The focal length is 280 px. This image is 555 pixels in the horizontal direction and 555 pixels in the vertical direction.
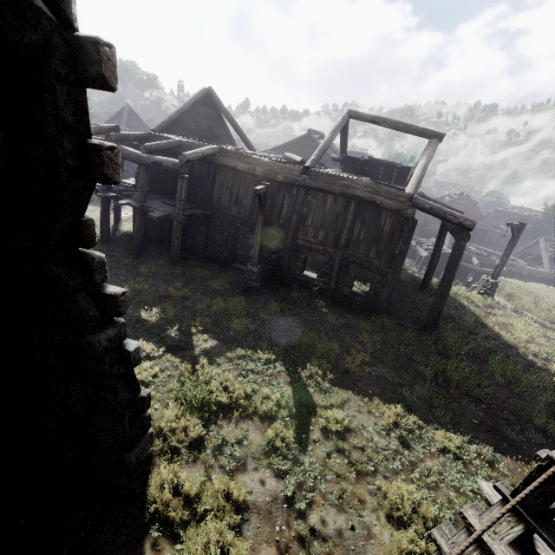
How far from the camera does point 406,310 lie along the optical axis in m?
13.4

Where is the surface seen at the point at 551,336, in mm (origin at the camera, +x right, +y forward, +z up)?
(13097, 13242, -2835)

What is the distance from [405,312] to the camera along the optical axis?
13.3 meters

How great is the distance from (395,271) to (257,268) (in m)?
5.88

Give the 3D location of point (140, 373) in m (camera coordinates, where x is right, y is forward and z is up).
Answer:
(-3.62, 7.36, -2.54)

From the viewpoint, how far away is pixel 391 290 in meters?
12.1

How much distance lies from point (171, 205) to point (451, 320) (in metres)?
14.8

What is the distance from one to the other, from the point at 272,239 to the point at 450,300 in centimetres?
1083

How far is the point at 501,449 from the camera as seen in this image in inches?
282

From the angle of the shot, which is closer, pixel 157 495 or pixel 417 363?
pixel 157 495

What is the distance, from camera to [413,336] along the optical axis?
11.5 m

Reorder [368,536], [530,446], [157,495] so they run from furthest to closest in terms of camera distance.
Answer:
1. [530,446]
2. [368,536]
3. [157,495]

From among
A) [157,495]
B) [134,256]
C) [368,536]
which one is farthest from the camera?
[134,256]

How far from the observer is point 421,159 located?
12734mm

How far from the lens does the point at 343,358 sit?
9.48 meters

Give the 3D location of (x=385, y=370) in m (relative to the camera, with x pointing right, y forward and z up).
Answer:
(3.57, 9.17, -3.08)

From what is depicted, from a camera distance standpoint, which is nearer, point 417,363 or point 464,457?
point 464,457

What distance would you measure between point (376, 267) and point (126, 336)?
10.6 meters

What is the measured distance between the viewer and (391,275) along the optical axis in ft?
39.0

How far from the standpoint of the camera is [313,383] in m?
8.18

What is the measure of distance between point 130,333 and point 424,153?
14400mm

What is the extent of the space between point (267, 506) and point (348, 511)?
5.04 ft

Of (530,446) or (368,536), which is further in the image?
(530,446)
